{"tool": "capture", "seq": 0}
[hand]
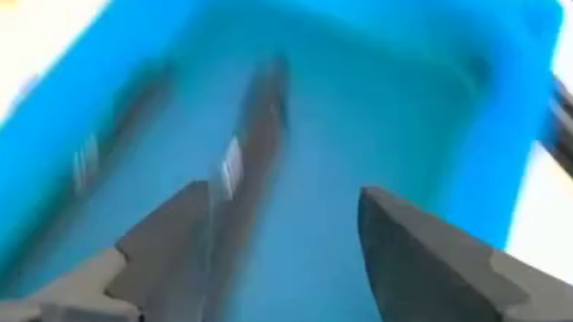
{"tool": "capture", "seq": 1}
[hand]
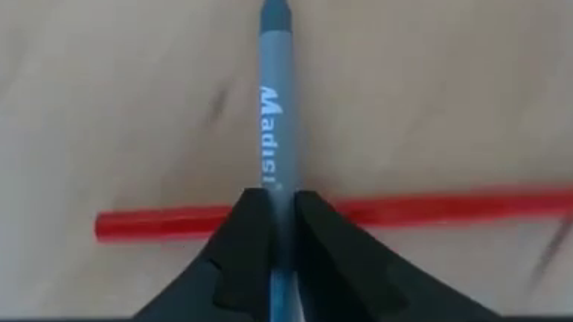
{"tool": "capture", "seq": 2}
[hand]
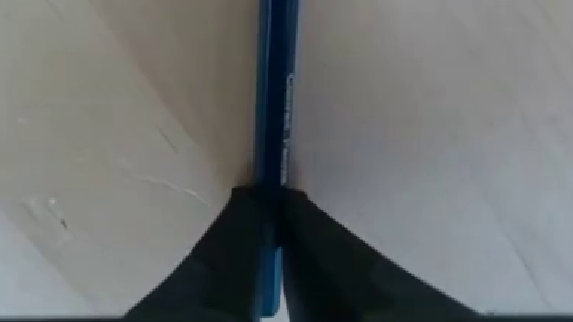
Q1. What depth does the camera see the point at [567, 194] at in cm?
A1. 8.7

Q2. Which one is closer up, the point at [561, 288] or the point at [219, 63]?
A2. point at [219, 63]

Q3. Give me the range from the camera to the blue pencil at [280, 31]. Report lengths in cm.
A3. 7.1

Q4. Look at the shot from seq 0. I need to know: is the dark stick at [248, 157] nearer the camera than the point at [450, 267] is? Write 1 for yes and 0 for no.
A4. 0

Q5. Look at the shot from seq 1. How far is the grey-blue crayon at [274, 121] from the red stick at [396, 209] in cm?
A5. 3.5

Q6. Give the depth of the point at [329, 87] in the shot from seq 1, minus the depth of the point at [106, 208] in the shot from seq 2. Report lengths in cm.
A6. 3.5

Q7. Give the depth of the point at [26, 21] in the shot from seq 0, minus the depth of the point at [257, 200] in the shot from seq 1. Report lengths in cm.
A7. 15.6

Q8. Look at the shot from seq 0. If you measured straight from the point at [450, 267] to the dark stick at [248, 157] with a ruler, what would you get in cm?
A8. 16.9

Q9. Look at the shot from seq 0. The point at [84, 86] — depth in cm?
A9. 21.2

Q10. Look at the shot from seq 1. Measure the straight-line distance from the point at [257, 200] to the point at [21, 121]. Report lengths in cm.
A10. 6.1

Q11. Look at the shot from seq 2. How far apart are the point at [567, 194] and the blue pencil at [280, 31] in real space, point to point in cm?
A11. 5.6

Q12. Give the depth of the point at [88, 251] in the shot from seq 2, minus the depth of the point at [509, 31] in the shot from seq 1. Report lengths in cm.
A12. -3.5

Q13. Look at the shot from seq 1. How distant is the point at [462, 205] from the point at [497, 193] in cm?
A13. 1.0

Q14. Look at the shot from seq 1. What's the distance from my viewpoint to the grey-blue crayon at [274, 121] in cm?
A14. 10.0

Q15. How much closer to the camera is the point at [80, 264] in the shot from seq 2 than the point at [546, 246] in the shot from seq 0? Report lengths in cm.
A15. 16.3

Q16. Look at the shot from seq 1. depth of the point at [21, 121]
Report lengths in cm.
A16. 10.9

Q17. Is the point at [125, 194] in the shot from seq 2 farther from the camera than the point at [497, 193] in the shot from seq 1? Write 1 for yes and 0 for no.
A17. 0

